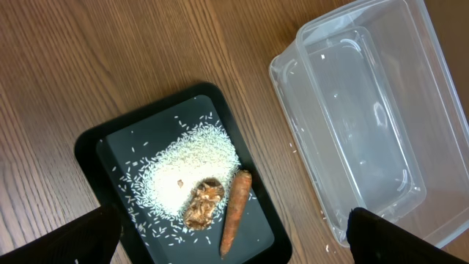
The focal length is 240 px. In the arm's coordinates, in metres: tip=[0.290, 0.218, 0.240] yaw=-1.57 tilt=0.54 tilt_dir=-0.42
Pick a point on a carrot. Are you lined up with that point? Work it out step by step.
Carrot: pixel (243, 179)
Spot straight below the gripper: (192, 161)
Error right in the picture ≈ 0.067 m
Error up in the picture ≈ -0.023 m
Picture right, in the arm's axes = (cos(yaw), sin(yaw)) = (cos(-1.57), sin(-1.57)) = (0.001, -1.000)
Picture up, in the arm's axes = (-sin(yaw), cos(yaw)) = (1.000, 0.001)
Move = error right × picture right + error up × picture up = 0.067 × (0.001, -1.000) + (-0.023) × (1.000, 0.001) = (-0.023, -0.067) m
Target = tip + move = (0.290, 0.218) + (-0.023, -0.067) = (0.267, 0.151) m
Distance to move = √((-0.023)² + (-0.067)²) = 0.071 m
Lined up (within 0.02 m)? 0.071 ≥ 0.02, so no
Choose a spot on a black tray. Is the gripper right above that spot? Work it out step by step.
Black tray: pixel (149, 125)
Spot straight below the gripper: (192, 161)
Error right in the picture ≈ -0.059 m
Error up in the picture ≈ 0.049 m
Picture right, in the arm's axes = (cos(yaw), sin(yaw)) = (cos(-1.57), sin(-1.57)) = (0.001, -1.000)
Picture up, in the arm's axes = (-sin(yaw), cos(yaw)) = (1.000, 0.001)
Move = error right × picture right + error up × picture up = -0.059 × (0.001, -1.000) + 0.049 × (1.000, 0.001) = (0.049, 0.059) m
Target = tip + move = (0.290, 0.218) + (0.049, 0.059) = (0.339, 0.277) m
Distance to move = √(0.049² + 0.059²) = 0.077 m
Lined up (within 0.02 m)? 0.077 ≥ 0.02, so no
